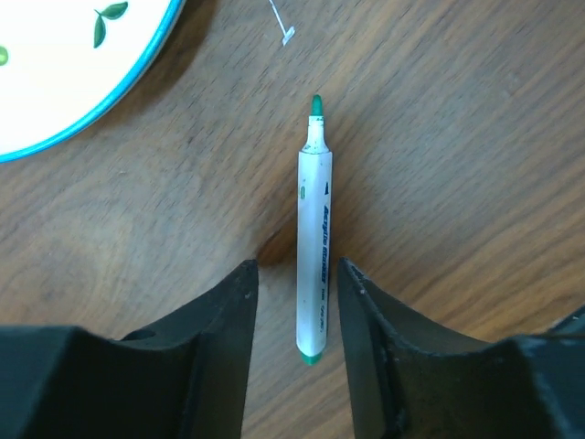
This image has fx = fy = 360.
Query: I'm curious how long the green pen is. [cm]
Result: 11.0 cm
Query: How far back from the lens is the green pen (cm)?
Result: 13.8 cm
Query: What's the grasp width for the green pen (cm)?
Result: 1.3 cm
